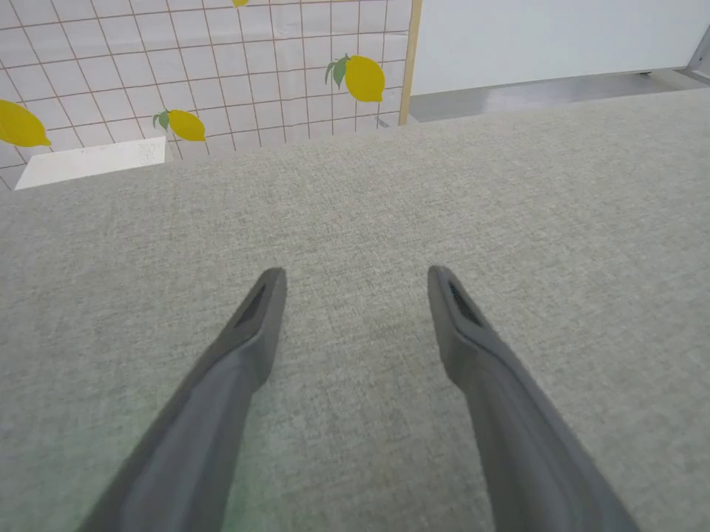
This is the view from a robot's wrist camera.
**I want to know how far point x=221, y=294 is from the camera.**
Approximately 5.9 in.

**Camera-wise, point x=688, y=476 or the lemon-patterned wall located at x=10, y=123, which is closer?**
Point x=688, y=476.

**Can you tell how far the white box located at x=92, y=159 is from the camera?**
Approximately 22.7 in.

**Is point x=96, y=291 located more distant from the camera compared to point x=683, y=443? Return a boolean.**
True

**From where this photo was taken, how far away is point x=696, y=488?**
Approximately 3.3 in.

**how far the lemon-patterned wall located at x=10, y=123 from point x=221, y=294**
Approximately 26.3 in.

